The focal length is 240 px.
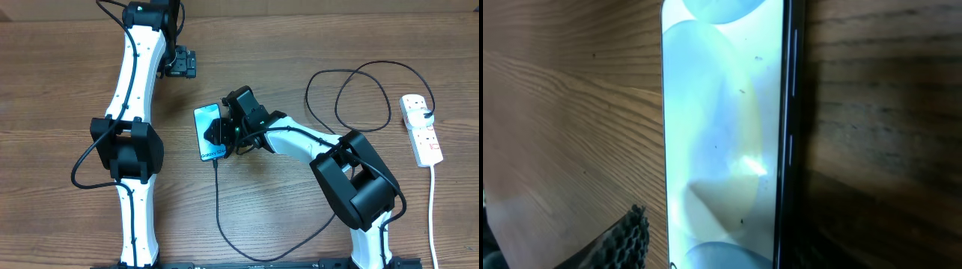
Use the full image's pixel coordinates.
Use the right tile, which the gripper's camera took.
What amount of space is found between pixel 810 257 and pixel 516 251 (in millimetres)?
555

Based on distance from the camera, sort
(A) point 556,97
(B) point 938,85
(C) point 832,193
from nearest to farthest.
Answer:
(B) point 938,85 → (C) point 832,193 → (A) point 556,97

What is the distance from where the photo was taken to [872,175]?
0.08m

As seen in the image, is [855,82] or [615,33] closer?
[855,82]

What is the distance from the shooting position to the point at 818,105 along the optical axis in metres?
0.09

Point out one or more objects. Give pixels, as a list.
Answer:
- screen [723, 135]

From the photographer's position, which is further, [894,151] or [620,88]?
[620,88]

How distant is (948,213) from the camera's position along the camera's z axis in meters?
0.07

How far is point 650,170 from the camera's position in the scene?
15.1cm

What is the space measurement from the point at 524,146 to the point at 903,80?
407 millimetres

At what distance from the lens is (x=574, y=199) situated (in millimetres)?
235

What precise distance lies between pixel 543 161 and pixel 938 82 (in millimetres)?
344

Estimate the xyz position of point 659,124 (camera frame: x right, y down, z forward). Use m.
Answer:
(-0.035, -0.005, 0.141)

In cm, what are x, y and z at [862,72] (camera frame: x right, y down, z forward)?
(4.5, -1.9, 7.5)

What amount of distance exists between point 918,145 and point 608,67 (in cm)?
17.3

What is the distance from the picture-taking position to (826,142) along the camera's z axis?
85mm

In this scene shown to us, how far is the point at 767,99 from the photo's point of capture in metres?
0.09

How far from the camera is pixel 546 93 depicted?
9.75 inches
